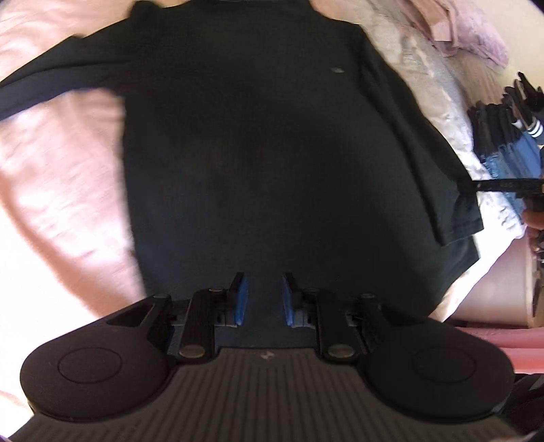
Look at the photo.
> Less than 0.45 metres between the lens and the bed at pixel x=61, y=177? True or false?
true
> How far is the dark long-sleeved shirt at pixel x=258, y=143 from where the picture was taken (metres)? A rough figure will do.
about 0.26 metres
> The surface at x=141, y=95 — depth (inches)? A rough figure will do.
about 9 inches
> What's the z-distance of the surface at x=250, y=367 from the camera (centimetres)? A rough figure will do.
about 6 centimetres
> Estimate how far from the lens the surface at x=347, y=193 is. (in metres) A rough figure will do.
about 0.27 metres
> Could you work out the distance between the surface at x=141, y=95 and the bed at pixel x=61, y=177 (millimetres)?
about 123 millimetres
